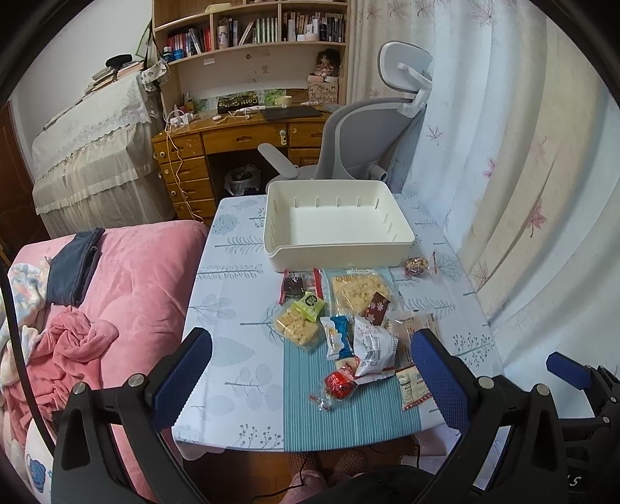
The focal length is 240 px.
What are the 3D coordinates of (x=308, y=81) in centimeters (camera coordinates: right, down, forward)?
(0.1, -120.4, 126.8)

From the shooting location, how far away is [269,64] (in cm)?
120.0

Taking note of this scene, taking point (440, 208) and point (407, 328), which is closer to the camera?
point (407, 328)

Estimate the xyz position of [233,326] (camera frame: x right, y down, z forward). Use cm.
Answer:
(-14.6, 12.4, 43.5)

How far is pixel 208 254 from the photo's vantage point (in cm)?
55.7

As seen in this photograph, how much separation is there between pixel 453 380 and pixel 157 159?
160.9 cm

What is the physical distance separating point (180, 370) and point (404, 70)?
73.9 cm

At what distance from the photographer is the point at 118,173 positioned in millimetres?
1067

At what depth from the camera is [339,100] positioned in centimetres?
133.7

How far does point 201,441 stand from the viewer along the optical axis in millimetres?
284

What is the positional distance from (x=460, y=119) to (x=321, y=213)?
1.557 feet

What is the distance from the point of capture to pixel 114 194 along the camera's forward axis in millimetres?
1161

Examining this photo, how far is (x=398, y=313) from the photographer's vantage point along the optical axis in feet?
1.349

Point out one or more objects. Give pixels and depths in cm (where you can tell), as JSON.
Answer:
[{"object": "tablecloth", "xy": [229, 248], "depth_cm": 56.8}, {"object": "storage bin", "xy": [271, 229]}, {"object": "curtain", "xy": [523, 155]}, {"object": "teal pinstriped strip", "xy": [310, 403], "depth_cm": 34.4}, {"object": "blanket", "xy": [147, 271], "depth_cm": 67.6}]

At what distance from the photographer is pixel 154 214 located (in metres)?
1.348

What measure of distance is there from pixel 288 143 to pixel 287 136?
4.3cm

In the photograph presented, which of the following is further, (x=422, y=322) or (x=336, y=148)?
(x=336, y=148)

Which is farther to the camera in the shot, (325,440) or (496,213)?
(496,213)
